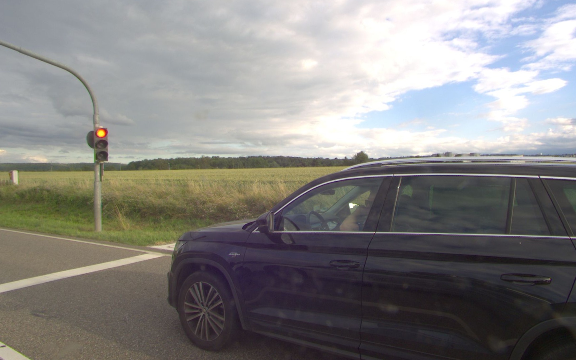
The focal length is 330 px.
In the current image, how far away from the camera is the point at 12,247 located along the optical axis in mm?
8096

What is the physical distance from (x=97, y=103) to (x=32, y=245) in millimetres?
5184

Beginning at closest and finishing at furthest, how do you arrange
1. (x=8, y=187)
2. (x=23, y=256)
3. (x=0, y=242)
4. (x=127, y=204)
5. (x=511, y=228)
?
(x=511, y=228), (x=23, y=256), (x=0, y=242), (x=127, y=204), (x=8, y=187)

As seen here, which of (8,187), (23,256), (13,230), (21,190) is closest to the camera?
(23,256)

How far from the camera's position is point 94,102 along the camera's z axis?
11340 mm

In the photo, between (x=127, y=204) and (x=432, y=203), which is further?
(x=127, y=204)

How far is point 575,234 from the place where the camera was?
180 cm

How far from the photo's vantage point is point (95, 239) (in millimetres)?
9288

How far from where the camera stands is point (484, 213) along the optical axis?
215cm

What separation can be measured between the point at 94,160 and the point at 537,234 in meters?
12.4

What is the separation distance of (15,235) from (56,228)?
1237 millimetres

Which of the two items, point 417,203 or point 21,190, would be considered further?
point 21,190

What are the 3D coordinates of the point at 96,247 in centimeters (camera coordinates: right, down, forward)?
(-475, 161, 813)

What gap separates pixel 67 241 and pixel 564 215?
10.4 m

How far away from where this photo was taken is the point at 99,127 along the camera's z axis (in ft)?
36.9

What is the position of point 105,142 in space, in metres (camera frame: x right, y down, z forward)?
(-6.27, -1.22, 11.30)

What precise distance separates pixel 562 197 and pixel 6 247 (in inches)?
417

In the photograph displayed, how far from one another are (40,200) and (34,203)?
0.39 meters

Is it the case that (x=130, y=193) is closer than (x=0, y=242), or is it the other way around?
(x=0, y=242)

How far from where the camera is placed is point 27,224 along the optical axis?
486 inches

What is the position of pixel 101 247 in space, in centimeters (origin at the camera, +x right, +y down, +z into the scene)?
(-457, 160, 804)

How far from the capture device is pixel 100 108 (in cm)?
1152

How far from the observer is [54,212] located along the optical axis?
59.4 feet
